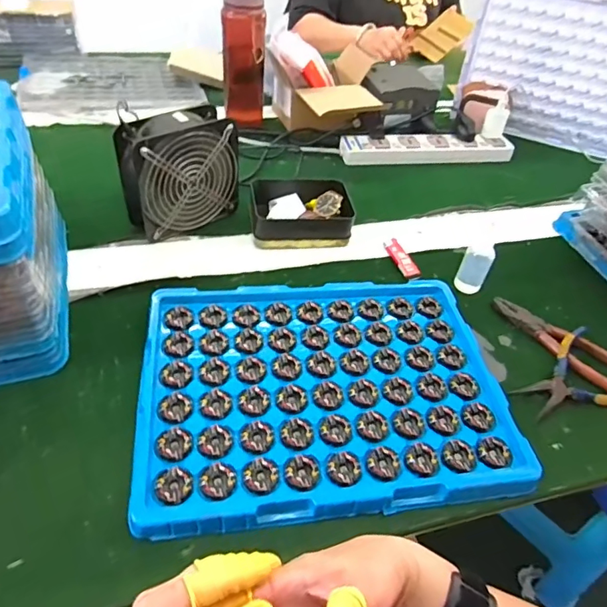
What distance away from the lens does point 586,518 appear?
37.03 inches

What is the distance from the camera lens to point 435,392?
1.691 feet

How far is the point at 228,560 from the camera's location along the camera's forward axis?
322mm

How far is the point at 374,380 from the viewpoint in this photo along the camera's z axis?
518 millimetres

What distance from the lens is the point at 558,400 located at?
0.54 meters

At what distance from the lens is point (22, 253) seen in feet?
1.36

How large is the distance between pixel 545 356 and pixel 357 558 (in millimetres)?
371

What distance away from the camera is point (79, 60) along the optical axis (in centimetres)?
108.6

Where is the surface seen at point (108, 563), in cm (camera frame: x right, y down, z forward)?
(-15.6, 20.9, 38.7)

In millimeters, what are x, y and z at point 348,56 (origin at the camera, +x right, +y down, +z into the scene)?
(89, -482, 940)

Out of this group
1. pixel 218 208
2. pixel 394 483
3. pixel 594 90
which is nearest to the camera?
pixel 394 483

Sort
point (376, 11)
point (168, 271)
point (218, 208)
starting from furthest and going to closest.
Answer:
1. point (376, 11)
2. point (218, 208)
3. point (168, 271)

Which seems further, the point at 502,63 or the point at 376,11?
the point at 376,11

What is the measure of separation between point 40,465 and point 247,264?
342mm

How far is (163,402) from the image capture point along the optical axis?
477 mm

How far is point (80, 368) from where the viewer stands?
51.2 centimetres

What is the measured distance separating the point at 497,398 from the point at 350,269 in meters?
0.25

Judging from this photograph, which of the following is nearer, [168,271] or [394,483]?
[394,483]

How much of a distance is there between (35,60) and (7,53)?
2.37 inches

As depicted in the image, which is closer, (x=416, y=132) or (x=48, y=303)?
(x=48, y=303)

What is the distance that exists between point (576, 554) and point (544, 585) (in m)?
0.14

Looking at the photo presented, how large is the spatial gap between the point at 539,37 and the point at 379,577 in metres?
0.95

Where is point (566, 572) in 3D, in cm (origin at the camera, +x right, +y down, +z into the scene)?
(56.0, 57.3, 102.5)
